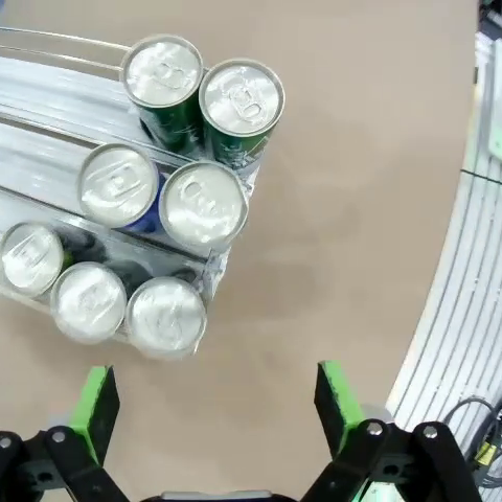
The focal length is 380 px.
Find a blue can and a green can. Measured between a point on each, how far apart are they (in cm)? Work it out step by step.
Blue can: at (121, 182), depth ≈ 21.8 cm
Green can: at (242, 94), depth ≈ 21.5 cm
Offset across the image ≈ 9.0 cm
Depth offset = 21.8 - 21.5 = 0.3 cm
Distance = √(offset across the image² + depth offset²) = √(9.0² + 0.3²) = 9.0 cm
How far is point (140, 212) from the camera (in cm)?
21.6
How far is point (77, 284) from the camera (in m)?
0.236
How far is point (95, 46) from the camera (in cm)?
35.2
